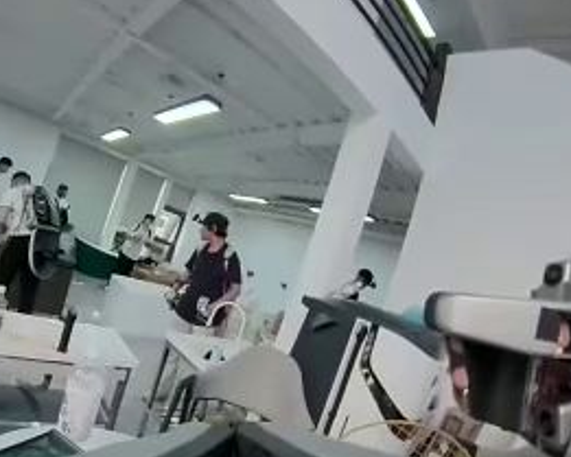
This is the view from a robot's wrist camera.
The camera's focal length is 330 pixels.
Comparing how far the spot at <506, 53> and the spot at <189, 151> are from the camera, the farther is the spot at <189, 151>.
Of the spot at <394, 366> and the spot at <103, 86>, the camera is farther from the spot at <103, 86>.
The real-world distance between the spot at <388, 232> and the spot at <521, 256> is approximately 9.9 ft.
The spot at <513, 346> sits 0.5 ft from the camera.
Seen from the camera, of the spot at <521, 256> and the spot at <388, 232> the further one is the spot at <388, 232>.
